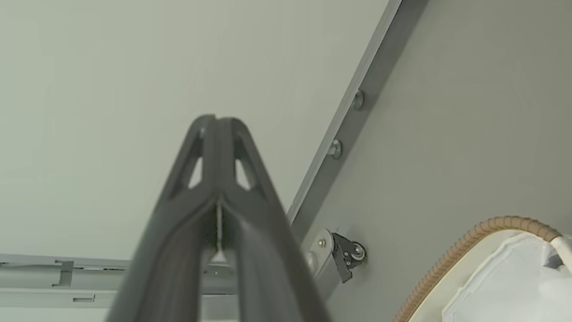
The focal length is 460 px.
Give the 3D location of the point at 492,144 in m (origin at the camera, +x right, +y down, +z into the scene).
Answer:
(0.254, -0.024, 0.626)

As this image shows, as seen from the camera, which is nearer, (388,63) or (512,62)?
(512,62)

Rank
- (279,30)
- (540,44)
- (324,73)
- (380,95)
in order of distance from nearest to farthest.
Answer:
(540,44), (279,30), (324,73), (380,95)

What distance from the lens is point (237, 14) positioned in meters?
0.630

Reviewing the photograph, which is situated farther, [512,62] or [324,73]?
[324,73]

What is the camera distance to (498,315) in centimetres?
50.8

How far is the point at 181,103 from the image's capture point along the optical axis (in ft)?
2.293

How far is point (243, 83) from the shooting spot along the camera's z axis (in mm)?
710

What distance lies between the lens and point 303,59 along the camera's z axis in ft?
2.337

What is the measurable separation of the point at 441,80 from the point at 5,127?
65.2 centimetres

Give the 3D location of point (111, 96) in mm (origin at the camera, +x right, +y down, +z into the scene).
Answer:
(-261, -94, 654)

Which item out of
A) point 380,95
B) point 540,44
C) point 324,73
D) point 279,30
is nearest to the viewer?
point 540,44

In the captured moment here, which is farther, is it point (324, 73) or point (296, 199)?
point (296, 199)

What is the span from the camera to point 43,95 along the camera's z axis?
2.021 feet

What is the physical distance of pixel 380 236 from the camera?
2.654 feet

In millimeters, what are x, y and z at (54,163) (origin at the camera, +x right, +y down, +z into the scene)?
(-372, 9, 699)

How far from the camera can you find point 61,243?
32.11 inches

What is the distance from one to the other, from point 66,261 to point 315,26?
63.0 cm

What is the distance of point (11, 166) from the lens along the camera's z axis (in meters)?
0.677

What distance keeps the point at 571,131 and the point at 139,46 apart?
1.726 ft

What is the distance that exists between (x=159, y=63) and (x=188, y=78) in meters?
0.051

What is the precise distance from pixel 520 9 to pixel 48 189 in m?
0.737

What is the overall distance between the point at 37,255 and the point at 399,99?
70.2 centimetres
